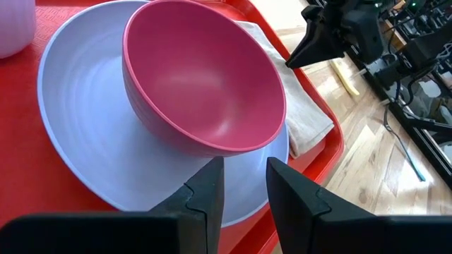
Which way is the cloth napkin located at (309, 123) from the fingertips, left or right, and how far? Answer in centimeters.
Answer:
Looks like 12.0 cm to the right.
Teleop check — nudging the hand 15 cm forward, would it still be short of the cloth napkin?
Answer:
yes
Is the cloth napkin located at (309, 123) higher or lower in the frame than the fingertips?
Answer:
In the frame, the cloth napkin located at (309, 123) appears higher than the fingertips.
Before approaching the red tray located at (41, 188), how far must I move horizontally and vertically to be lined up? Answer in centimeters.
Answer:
Shift 14.5 cm to the left and 4.1 cm down.
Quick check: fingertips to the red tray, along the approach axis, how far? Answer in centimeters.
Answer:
About 4.2 cm along the axis.
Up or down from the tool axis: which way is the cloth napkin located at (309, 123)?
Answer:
For pointing at the cloth napkin located at (309, 123), the required vertical shift in the end effector's frame is down.
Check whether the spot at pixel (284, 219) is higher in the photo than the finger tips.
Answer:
No.
